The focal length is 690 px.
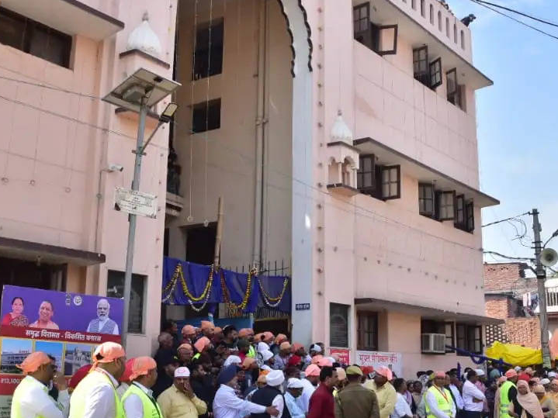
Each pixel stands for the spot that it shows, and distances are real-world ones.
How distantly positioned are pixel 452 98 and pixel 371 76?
5.68 meters

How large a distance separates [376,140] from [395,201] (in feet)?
7.20

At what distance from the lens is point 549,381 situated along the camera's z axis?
47.8ft

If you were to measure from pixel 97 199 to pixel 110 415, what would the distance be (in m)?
6.60

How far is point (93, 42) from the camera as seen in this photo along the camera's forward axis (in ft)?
40.2

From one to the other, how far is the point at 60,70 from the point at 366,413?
7473 mm

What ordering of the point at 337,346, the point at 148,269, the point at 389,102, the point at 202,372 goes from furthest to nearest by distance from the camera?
the point at 389,102
the point at 337,346
the point at 148,269
the point at 202,372

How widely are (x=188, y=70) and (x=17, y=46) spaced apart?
27.1 ft

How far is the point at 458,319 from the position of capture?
67.9 feet

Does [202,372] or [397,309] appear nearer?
[202,372]

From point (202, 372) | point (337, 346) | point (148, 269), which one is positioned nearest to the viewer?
point (202, 372)

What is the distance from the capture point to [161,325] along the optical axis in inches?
507

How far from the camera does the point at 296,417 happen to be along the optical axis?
31.2ft

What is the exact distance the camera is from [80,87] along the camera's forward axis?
11.9 m

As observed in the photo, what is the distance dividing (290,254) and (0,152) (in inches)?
282

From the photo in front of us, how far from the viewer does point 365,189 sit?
685 inches

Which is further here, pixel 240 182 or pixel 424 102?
pixel 424 102

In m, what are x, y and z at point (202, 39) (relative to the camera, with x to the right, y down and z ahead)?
(-2.12, -4.71, 19.62)

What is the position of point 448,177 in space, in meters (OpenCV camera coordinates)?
(5.12, -0.93, 20.53)

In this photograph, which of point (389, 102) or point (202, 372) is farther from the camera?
point (389, 102)

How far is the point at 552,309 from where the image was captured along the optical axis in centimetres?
3313

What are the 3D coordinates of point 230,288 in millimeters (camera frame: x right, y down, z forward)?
(-968, 1625, 13895)

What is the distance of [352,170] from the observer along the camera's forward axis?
53.8 ft
